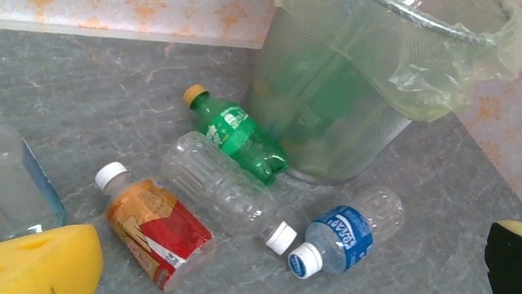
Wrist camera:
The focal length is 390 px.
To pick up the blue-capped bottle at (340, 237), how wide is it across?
0.061 metres

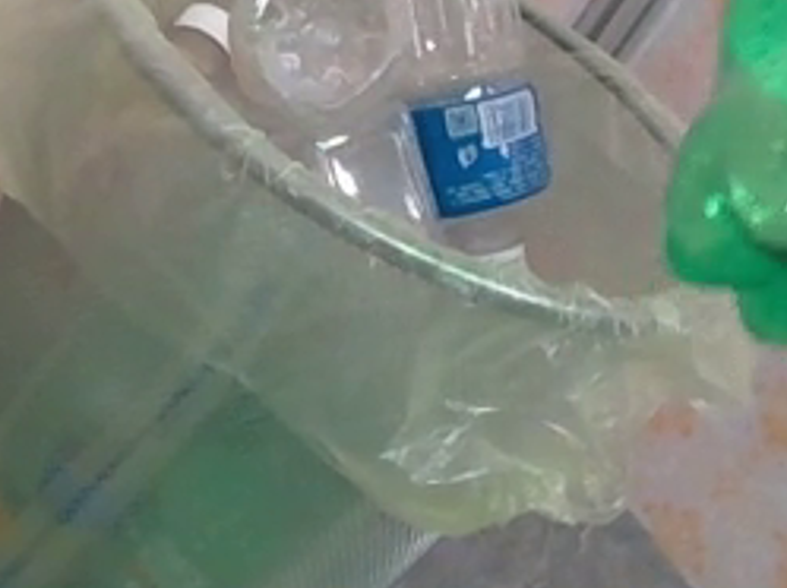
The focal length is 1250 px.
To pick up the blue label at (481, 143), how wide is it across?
0.052 metres

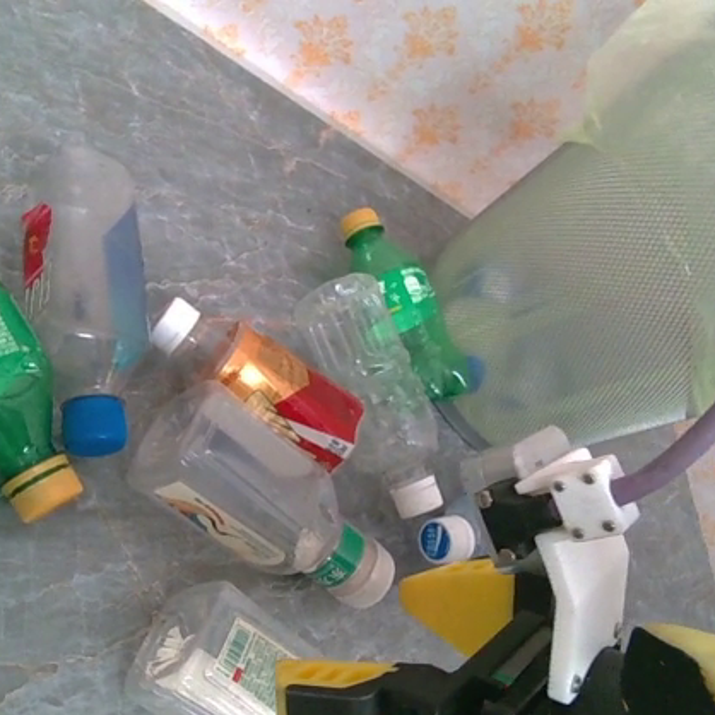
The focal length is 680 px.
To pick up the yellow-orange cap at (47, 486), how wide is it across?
0.020 metres

